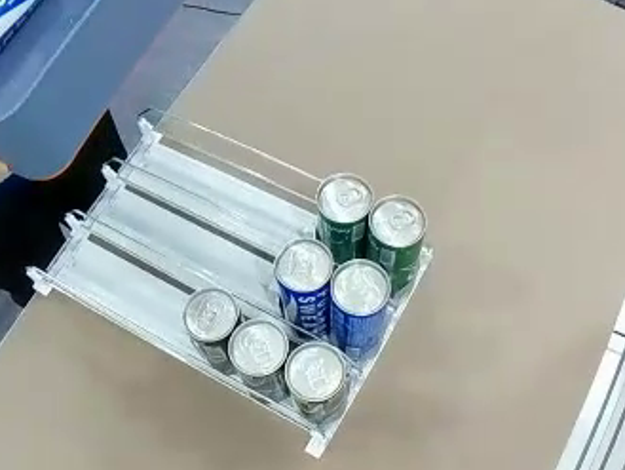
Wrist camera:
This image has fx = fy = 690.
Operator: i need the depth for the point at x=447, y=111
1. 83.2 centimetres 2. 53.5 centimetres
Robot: 1.
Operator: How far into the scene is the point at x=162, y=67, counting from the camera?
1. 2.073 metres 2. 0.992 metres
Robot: 1.
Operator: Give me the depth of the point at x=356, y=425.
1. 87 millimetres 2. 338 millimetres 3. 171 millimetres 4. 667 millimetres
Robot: 4.
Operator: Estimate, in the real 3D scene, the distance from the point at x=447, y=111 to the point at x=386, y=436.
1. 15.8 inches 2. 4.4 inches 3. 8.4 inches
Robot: 1.
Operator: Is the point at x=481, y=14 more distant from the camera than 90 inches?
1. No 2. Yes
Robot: 1.
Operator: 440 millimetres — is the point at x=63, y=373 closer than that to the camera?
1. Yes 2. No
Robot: 2.
